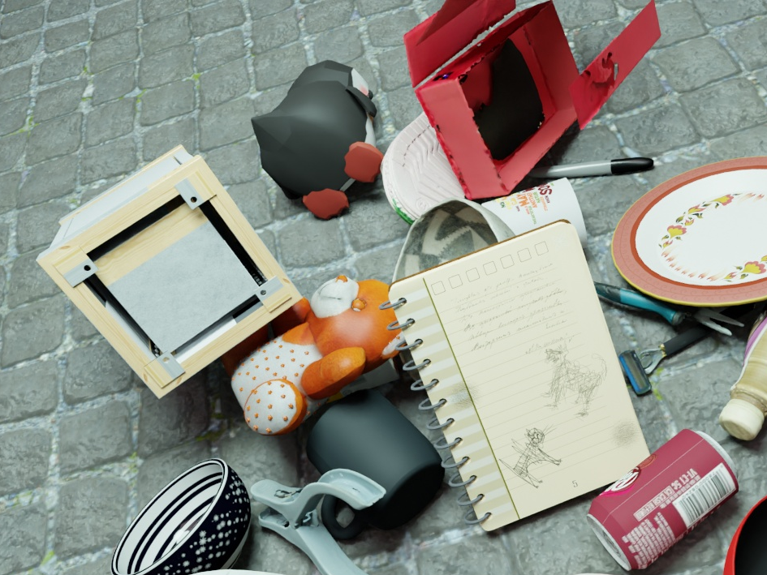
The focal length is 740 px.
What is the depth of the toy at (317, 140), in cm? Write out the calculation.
Opposite edges: (270, 177), (368, 85)
Physical size ≈ 15.7 cm
Size in pixels = sqrt((368 - 270)^2 + (177 - 85)^2) = 134 px
Depth = focal length * physical size / size in pixels = 740 * 15.7 / 134 = 86.7 cm
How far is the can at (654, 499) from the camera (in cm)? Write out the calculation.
Opposite edges: (603, 545), (723, 449)
Physical size ≈ 12.3 cm
Size in pixels = sqrt((723 - 603)^2 + (545 - 449)^2) = 154 px
Depth = focal length * physical size / size in pixels = 740 * 12.3 / 154 = 59.1 cm
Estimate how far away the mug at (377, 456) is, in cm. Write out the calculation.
Opposite edges: (360, 391), (393, 529)
Physical size ≈ 12.3 cm
Size in pixels = sqrt((393 - 360)^2 + (529 - 391)^2) = 142 px
Depth = focal length * physical size / size in pixels = 740 * 12.3 / 142 = 64.1 cm
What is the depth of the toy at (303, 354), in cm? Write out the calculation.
Opposite edges: (237, 400), (389, 288)
Physical size ≈ 16.8 cm
Size in pixels = sqrt((389 - 237)^2 + (400 - 288)^2) = 189 px
Depth = focal length * physical size / size in pixels = 740 * 16.8 / 189 = 65.8 cm
